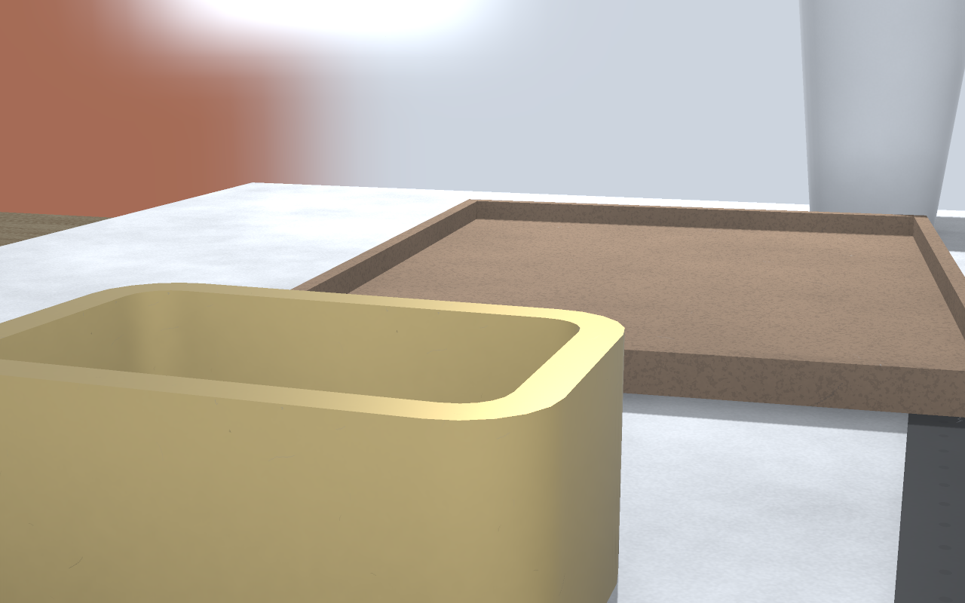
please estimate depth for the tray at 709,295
40.6 cm

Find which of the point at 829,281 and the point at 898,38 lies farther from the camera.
the point at 898,38

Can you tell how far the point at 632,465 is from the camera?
26.3 cm

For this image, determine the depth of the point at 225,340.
22.9 cm

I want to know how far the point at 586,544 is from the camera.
18.2 cm

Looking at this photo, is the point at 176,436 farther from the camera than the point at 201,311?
no

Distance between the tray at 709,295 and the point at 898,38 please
19.2 cm

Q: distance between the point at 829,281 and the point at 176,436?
30.7 cm

